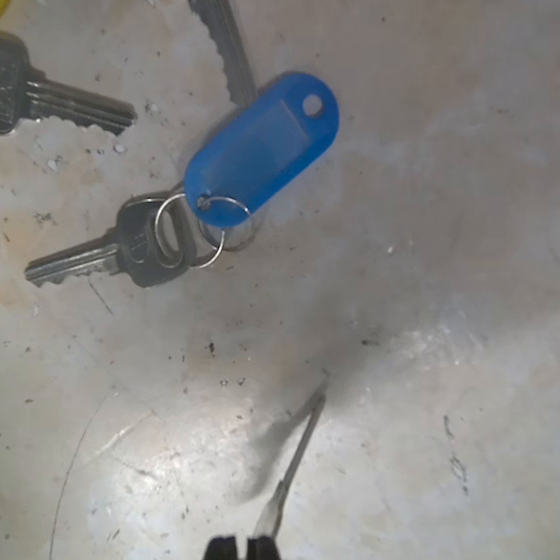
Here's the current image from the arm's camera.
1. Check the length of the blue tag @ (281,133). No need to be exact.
Roughly 5 centimetres.
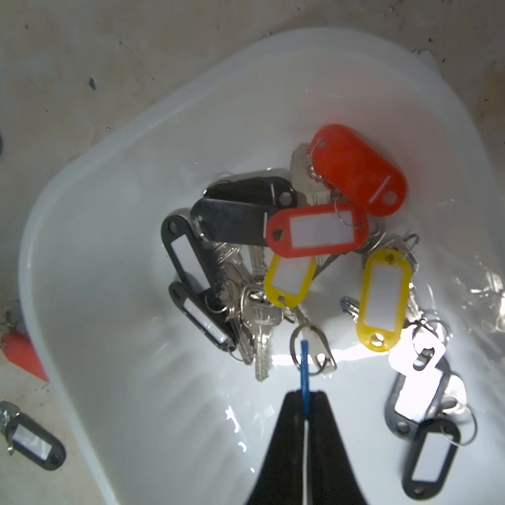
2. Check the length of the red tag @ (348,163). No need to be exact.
Roughly 5 centimetres.
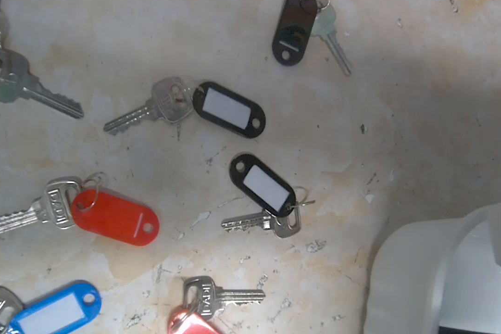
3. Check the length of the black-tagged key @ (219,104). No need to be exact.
Roughly 5 centimetres.
